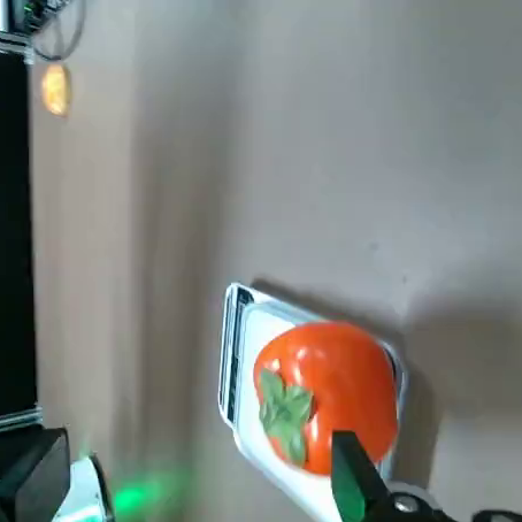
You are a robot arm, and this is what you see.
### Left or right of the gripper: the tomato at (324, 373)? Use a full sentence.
The side of the gripper that the tomato at (324, 373) is on is the right.

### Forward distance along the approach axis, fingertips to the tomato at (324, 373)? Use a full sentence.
The remaining forward travel before the fingers are even with the tomato at (324, 373) is 7.3 centimetres.

